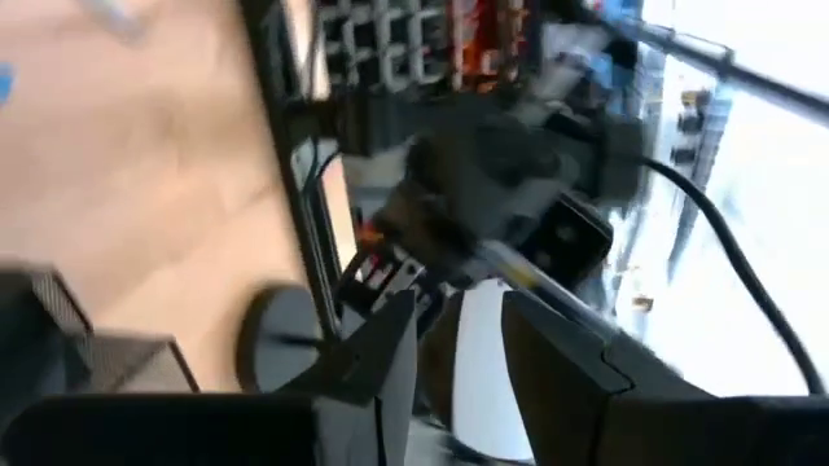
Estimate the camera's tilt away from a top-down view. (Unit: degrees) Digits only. 76
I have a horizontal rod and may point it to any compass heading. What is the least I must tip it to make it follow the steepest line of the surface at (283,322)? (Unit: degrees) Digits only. 1
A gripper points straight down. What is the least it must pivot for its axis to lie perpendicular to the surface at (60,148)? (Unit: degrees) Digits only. 0
